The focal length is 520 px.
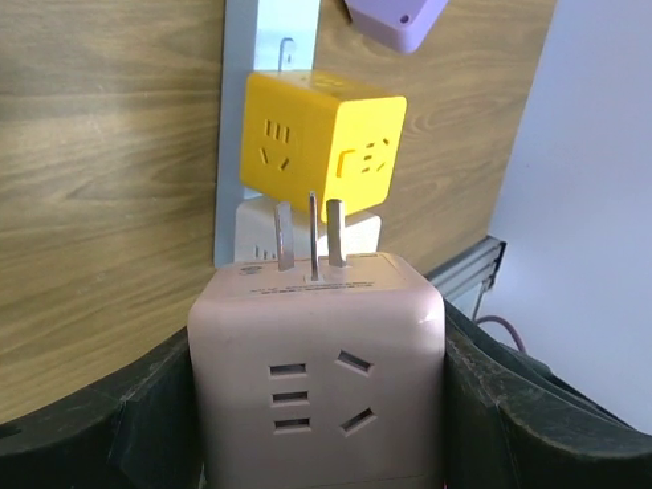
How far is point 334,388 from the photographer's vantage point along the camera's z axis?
112mm

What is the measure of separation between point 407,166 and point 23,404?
1.151 feet

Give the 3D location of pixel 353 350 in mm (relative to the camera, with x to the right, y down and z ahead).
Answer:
(6, 23, 111)

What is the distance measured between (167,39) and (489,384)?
0.740 feet

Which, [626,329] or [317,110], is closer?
[317,110]

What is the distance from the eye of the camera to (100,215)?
0.26m

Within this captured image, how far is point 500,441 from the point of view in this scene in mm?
80

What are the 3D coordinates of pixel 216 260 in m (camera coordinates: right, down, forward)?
(-0.068, 0.010, 0.328)

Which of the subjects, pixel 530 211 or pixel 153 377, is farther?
pixel 530 211

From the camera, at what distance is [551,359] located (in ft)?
2.54

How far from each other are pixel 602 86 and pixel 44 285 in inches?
25.11

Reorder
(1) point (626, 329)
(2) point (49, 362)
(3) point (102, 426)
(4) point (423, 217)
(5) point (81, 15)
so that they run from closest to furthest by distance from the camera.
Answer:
(3) point (102, 426) → (5) point (81, 15) → (2) point (49, 362) → (4) point (423, 217) → (1) point (626, 329)

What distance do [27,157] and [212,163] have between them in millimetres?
100

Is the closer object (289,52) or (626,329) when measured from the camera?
(289,52)

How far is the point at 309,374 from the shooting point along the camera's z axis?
0.365ft

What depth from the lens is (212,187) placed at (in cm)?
30.8

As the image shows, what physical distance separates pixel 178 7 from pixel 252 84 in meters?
0.05

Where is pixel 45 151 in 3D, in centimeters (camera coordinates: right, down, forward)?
(-12.0, -3.9, 22.7)

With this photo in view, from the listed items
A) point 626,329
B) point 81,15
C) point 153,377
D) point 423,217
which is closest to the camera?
point 153,377

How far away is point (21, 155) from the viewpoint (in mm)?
220

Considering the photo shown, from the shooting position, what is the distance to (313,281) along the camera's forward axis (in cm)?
12.3

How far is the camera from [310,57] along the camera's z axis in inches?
11.41

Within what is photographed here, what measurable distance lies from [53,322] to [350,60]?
9.70 inches
